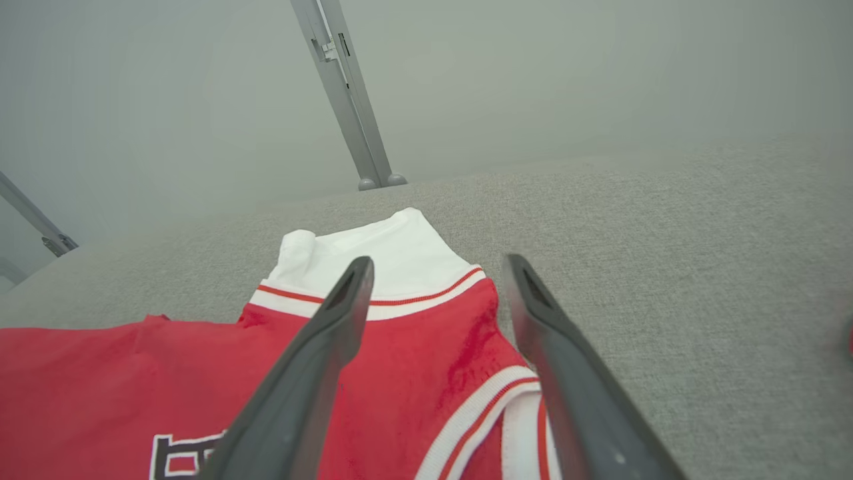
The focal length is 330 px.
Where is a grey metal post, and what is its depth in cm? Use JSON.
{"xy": [346, 99], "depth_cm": 60.2}
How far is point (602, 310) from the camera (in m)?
0.179
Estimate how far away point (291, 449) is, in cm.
5.6
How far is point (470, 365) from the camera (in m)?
0.163
